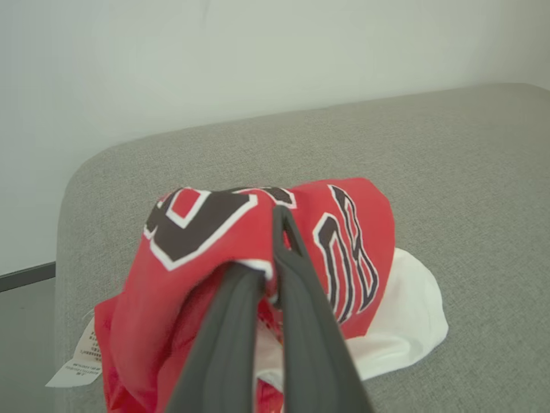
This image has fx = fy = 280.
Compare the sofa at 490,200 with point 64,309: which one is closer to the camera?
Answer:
Point 64,309.
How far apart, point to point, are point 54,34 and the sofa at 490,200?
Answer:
21.0 inches.
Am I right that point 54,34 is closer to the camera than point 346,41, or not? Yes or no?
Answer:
Yes.
